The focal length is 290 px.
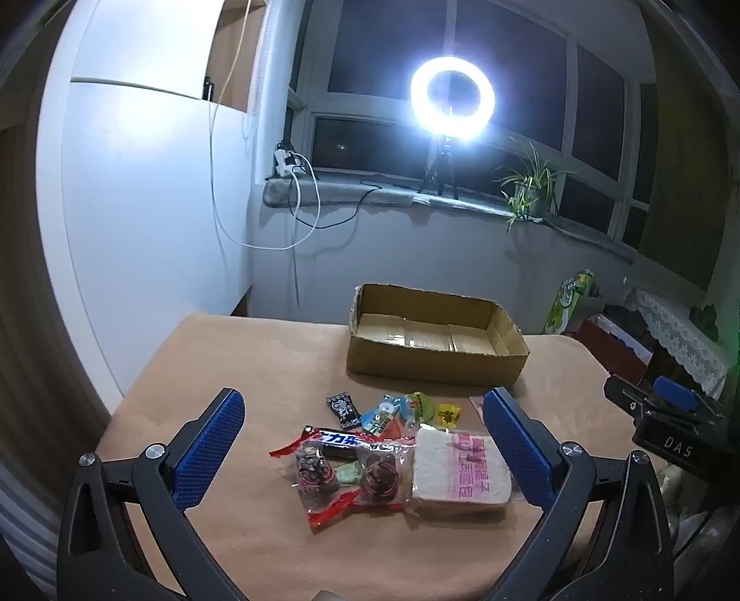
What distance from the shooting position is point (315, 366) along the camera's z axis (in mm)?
387

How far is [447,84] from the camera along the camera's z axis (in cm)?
65.4

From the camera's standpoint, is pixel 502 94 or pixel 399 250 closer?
pixel 399 250

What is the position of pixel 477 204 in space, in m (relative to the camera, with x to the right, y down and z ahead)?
(0.363, -0.332, 0.824)

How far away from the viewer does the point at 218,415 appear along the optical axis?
84 millimetres

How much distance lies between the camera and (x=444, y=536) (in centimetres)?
19.1

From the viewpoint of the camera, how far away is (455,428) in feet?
1.02

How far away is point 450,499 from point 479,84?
3.303ft

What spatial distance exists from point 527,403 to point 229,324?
0.49 metres

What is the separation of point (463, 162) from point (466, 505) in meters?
1.64

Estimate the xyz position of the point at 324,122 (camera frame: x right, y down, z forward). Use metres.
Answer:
(-0.219, -1.003, 1.295)

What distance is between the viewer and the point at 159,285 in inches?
14.28

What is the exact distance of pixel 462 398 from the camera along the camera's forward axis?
36.1cm

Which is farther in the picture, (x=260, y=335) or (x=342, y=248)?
(x=342, y=248)

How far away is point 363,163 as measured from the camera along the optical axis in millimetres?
1428

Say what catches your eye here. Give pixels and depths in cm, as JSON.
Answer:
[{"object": "chocolate bar", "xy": [342, 441], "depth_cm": 26.4}, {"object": "wrapped bread slice", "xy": [459, 467], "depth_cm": 22.5}, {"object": "yellow candy", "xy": [448, 413], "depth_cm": 32.6}, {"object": "empty cardboard box", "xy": [434, 364], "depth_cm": 35.9}, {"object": "white wall", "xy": [153, 230], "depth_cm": 32.6}]

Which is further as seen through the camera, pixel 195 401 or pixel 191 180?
pixel 191 180

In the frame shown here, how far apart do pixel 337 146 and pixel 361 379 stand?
140.2 centimetres
